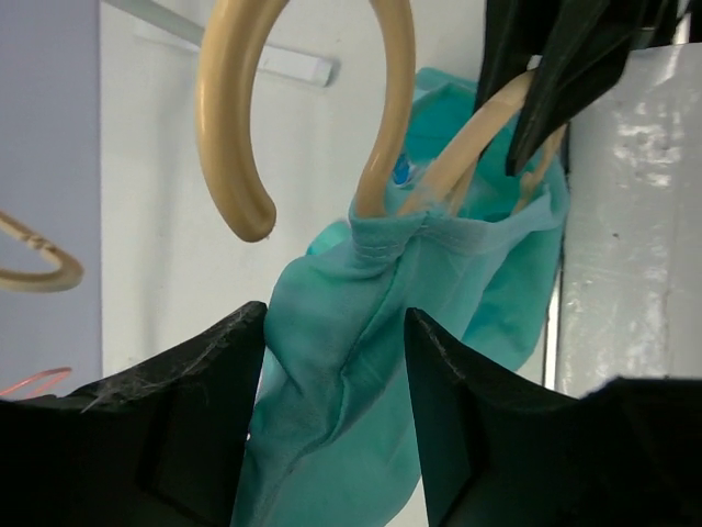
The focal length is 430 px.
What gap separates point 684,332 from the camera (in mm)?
390

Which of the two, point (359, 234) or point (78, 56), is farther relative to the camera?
point (78, 56)

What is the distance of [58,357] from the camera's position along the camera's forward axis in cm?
68.4

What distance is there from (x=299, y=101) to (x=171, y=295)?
0.35 meters

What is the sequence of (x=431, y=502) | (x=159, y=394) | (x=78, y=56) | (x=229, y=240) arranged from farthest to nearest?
(x=78, y=56) → (x=229, y=240) → (x=431, y=502) → (x=159, y=394)

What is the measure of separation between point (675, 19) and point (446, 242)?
41.0cm

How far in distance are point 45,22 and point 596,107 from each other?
30.24 inches

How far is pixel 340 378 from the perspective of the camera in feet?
0.42

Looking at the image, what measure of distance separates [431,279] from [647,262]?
1.167ft

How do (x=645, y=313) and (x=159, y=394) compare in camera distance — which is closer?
(x=159, y=394)

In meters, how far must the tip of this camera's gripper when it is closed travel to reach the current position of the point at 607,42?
0.17

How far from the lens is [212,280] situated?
0.63m

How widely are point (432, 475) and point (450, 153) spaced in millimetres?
108

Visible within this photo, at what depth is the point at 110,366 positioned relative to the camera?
29.05 inches

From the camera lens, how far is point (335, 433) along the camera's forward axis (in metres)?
0.13

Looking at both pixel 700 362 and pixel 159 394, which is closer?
pixel 159 394

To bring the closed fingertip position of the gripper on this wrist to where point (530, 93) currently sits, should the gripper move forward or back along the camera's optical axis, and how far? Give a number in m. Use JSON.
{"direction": "forward", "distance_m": 0.029}

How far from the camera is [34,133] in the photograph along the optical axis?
2.095 feet

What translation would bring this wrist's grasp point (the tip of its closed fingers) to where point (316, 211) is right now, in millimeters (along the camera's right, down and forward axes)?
(-38, -88, 402)

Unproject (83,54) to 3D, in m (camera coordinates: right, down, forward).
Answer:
(-0.438, -0.349, 0.697)

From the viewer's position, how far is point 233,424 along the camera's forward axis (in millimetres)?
115

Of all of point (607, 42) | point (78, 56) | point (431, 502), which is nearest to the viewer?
point (431, 502)

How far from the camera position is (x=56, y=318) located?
67.8cm

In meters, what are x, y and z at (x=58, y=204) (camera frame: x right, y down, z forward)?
(-0.461, -0.099, 0.673)

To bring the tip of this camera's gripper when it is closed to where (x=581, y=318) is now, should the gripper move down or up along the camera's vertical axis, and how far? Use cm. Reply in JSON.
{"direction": "down", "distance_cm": 3.4}

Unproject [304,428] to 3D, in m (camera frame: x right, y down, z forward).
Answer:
(-0.014, 0.047, 0.126)

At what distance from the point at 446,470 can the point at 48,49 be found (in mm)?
830
